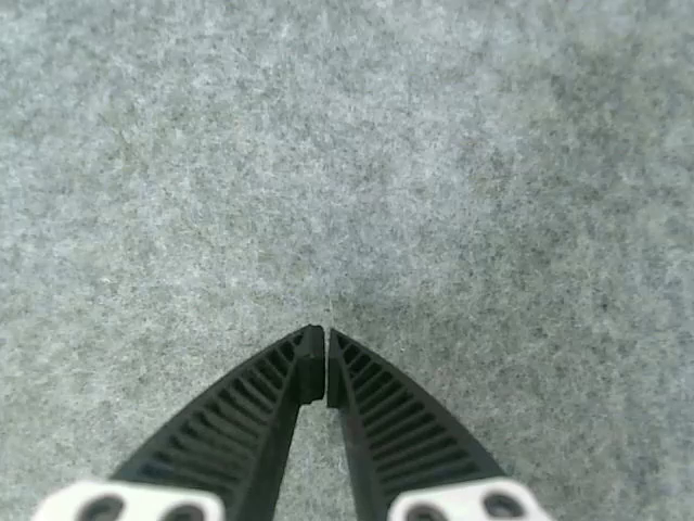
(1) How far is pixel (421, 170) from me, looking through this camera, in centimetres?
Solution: around 14.3 centimeters
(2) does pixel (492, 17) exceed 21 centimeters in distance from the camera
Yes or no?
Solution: no
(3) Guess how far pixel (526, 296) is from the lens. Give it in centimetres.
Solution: around 13.8 centimeters
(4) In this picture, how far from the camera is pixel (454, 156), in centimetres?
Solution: around 14.4 centimeters
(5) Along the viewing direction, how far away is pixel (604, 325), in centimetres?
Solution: around 13.8 centimeters
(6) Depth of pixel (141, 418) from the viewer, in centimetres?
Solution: around 13.6 centimeters
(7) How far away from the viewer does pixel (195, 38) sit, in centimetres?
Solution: around 14.9 centimeters
